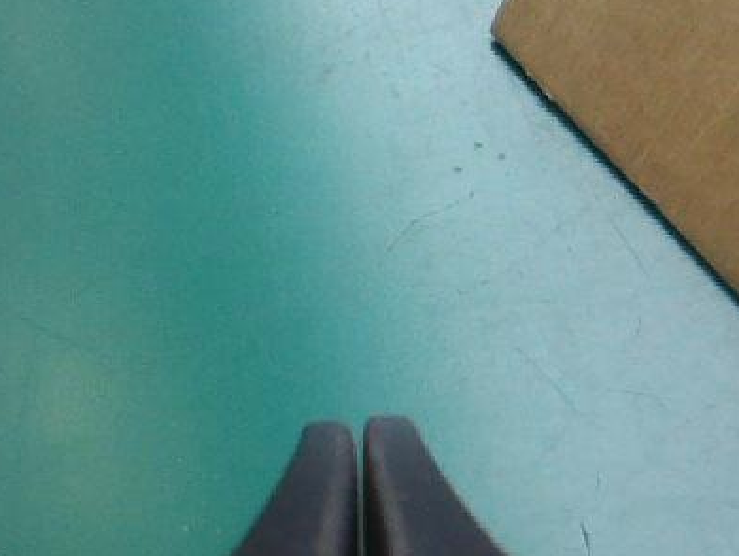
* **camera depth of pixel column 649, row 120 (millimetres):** 317
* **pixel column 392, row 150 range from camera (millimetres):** 362
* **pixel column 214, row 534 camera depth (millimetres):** 294
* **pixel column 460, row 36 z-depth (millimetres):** 389
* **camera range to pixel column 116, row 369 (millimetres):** 333
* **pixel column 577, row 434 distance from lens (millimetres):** 289
